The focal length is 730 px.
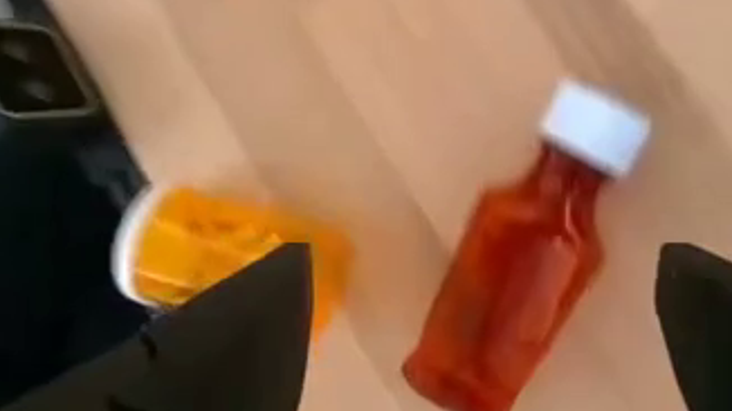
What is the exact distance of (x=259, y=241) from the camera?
0.26m

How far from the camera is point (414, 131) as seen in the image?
251 millimetres

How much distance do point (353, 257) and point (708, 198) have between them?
0.399 ft

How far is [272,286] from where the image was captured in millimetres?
89

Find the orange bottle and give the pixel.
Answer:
[232, 254]

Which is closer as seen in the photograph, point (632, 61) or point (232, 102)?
point (632, 61)

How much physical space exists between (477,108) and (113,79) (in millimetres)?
157

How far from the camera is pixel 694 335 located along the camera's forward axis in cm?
9.3

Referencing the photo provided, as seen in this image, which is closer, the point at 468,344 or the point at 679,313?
the point at 679,313

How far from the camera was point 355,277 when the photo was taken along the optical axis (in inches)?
10.57

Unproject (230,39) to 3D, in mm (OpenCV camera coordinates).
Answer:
(-51, -64, 279)

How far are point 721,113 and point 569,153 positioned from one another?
48 millimetres

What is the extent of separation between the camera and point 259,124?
0.913 ft

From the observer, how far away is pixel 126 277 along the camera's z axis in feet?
0.84

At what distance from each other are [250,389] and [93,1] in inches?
10.53

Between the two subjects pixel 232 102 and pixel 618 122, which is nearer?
pixel 618 122

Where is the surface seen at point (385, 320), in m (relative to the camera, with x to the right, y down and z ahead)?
(0.007, 0.040, 0.265)

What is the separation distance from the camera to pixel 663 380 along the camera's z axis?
0.23 meters

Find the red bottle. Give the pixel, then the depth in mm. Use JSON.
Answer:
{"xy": [522, 261], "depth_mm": 216}
